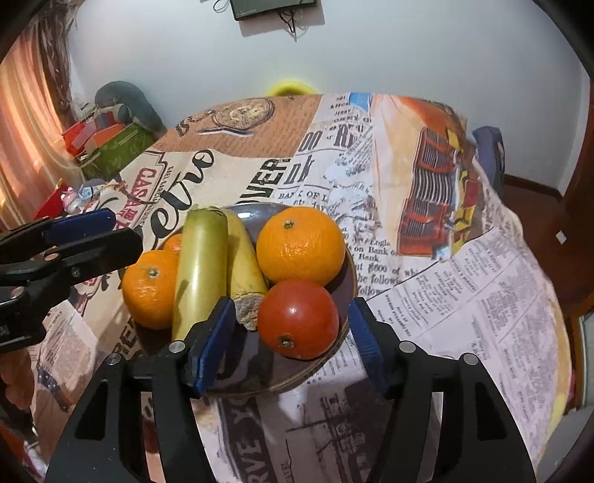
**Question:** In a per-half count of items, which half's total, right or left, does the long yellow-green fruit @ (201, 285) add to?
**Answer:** left

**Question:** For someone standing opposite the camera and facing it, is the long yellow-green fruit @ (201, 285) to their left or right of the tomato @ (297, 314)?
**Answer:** right

